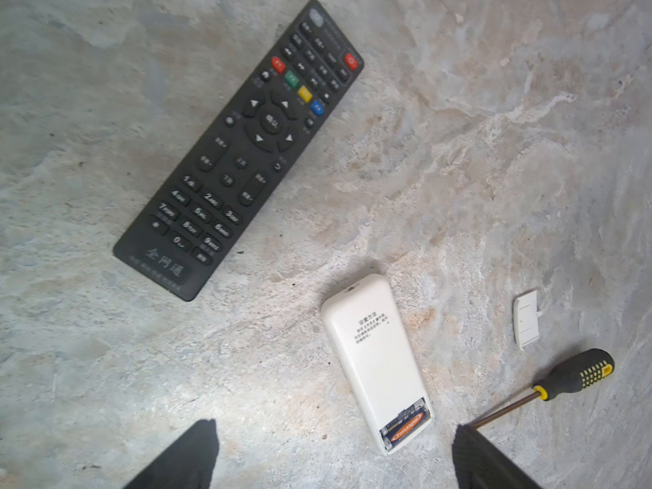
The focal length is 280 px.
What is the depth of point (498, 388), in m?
0.285
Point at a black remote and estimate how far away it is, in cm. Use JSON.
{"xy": [181, 236], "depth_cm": 15.1}
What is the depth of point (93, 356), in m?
0.161
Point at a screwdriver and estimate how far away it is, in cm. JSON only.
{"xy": [588, 366], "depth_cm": 29.7}
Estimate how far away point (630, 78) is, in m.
0.300
